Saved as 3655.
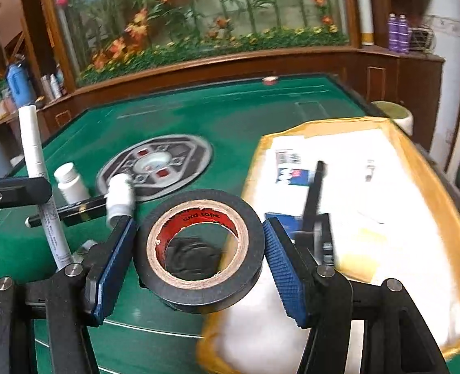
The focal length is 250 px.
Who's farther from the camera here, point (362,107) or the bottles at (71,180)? point (362,107)
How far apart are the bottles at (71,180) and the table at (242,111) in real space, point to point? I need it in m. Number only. 0.358
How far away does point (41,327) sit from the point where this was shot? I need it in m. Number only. 0.161
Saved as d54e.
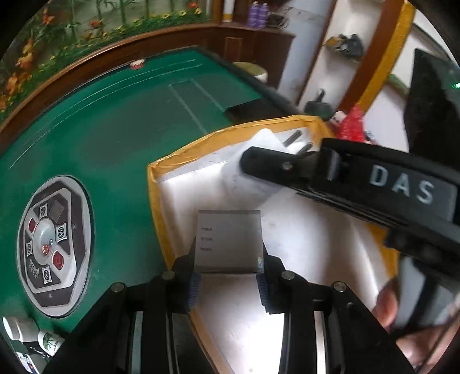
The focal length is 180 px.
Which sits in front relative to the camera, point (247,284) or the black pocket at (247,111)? point (247,284)
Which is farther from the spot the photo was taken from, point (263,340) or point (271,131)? point (271,131)
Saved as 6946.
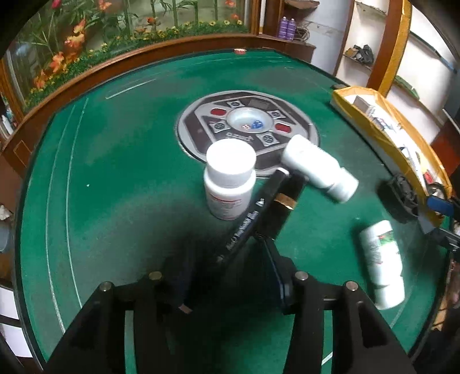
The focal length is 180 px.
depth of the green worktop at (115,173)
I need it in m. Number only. 0.153
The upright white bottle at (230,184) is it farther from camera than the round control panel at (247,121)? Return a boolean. False
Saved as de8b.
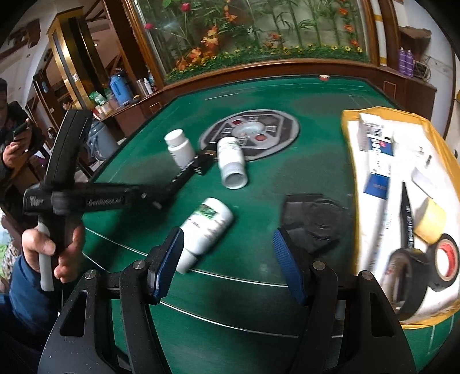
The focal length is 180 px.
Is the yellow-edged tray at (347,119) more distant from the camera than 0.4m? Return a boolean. False
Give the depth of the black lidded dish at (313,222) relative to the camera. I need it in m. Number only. 0.140
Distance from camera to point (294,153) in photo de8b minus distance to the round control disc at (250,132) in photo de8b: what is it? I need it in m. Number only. -0.067
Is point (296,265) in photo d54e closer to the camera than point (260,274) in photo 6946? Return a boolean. False
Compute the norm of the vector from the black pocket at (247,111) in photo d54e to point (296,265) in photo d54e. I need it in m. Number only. 0.201
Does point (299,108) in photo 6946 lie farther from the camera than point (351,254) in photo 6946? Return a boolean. True
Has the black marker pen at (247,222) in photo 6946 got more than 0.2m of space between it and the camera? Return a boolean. False
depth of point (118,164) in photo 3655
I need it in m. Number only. 0.393
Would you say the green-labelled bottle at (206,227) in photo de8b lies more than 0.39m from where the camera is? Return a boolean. False
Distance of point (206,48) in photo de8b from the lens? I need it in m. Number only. 1.037
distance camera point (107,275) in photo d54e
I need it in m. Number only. 0.119
